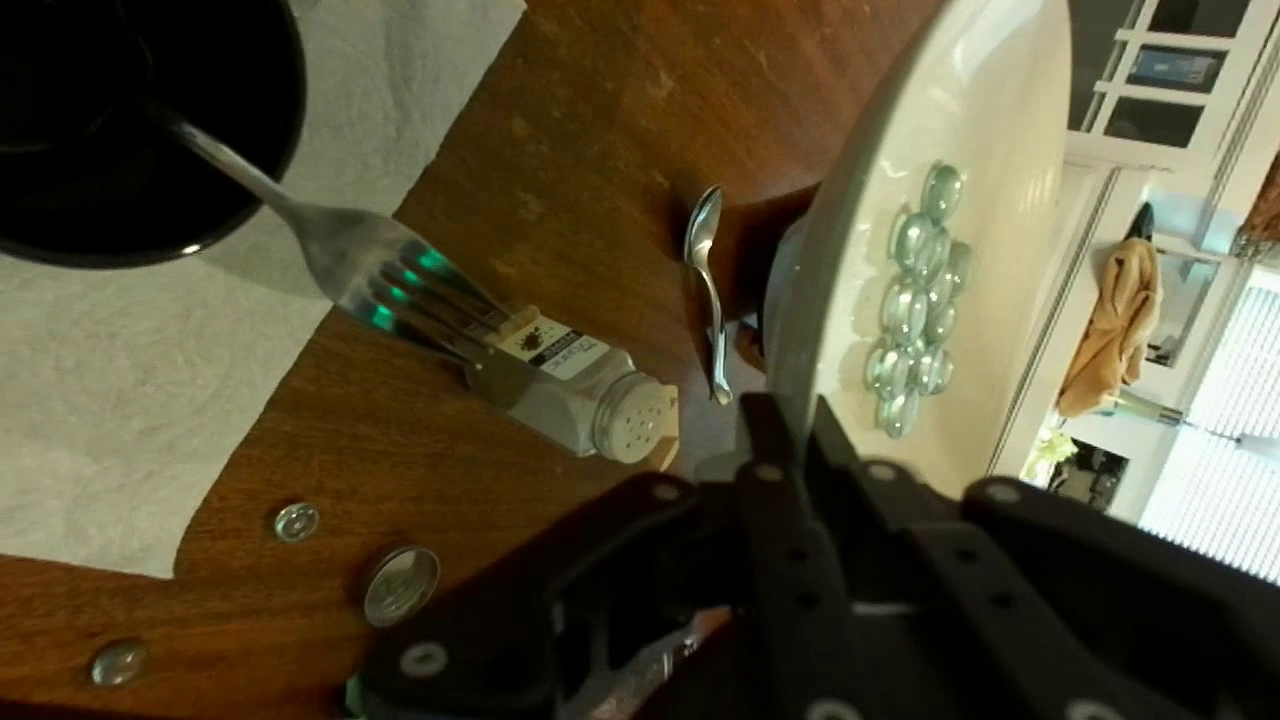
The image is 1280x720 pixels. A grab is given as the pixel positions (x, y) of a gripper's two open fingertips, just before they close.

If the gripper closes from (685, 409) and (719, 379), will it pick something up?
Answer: No

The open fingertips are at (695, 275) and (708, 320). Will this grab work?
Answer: No

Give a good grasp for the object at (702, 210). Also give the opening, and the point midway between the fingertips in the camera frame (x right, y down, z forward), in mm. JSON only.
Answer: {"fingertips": [[684, 317], [717, 278]], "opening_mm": 41, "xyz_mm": [38, -45, 509]}

